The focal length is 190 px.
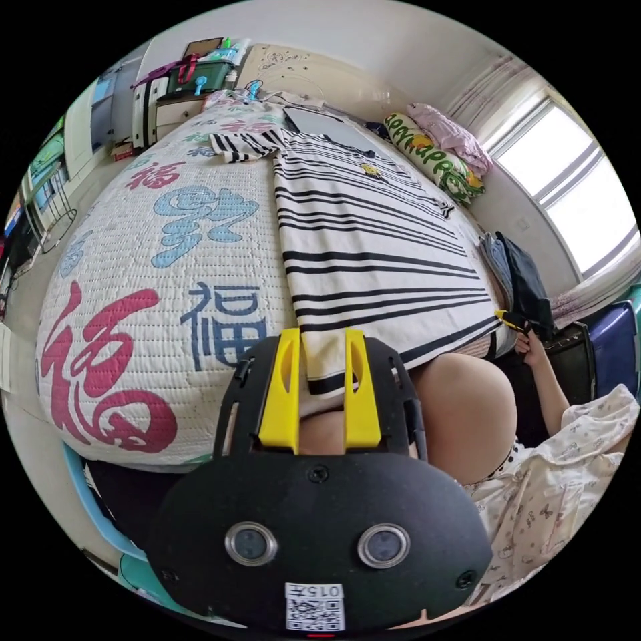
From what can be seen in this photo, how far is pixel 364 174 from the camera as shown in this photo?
0.505m

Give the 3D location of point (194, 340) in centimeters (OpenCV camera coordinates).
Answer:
(-14.3, 1.4, 18.2)

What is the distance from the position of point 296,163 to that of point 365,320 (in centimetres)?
48.1

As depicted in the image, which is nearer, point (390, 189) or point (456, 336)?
point (456, 336)

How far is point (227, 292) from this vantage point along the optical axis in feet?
0.716

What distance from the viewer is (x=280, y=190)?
0.326 meters

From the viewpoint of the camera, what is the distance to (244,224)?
0.892 ft

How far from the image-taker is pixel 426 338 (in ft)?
1.034

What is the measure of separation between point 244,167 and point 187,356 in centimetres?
44.8

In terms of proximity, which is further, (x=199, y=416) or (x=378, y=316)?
(x=378, y=316)

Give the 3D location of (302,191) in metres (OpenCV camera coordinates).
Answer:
(-0.044, -0.302, 0.354)

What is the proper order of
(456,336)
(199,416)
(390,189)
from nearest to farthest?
1. (199,416)
2. (456,336)
3. (390,189)

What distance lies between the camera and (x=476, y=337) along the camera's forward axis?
0.414 m

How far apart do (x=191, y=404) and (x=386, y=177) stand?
0.875 m

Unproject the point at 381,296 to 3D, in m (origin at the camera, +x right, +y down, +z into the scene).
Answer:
(0.100, -0.053, 0.308)

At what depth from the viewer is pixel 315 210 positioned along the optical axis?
1.107 ft

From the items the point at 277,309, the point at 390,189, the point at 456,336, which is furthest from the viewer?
the point at 390,189

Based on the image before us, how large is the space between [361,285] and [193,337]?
25.2 centimetres

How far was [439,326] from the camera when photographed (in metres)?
0.343

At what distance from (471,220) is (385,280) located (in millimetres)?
1855

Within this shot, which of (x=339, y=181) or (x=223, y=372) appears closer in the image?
(x=223, y=372)

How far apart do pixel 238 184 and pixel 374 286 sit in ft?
1.154

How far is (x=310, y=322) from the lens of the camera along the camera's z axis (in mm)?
239
